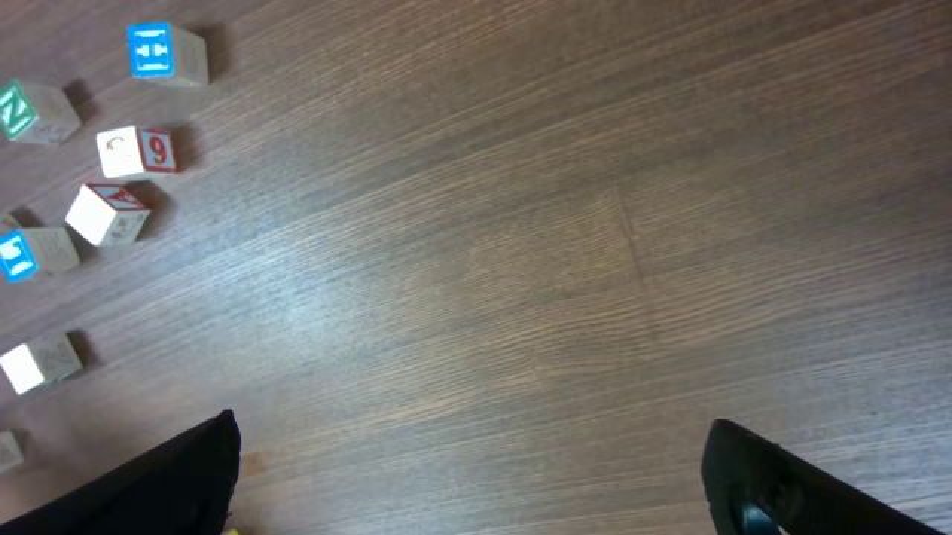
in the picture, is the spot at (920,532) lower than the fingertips Yep.
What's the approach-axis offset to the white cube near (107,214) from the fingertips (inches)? Roughly 8.8 in.
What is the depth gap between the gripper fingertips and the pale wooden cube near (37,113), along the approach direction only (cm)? Roughly 25.2 cm.
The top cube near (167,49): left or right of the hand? Left.
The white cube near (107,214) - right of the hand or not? Nope.
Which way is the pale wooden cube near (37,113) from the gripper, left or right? Left.
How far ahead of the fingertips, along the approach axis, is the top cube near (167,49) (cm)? Roughly 24.1 cm.
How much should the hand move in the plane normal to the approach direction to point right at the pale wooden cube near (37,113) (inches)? 11.2 in to the left / 1.3 in up.
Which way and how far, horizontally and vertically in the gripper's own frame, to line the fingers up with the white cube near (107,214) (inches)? 9.4 in to the left / 1.1 in down.
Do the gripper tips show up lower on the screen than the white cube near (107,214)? Yep.
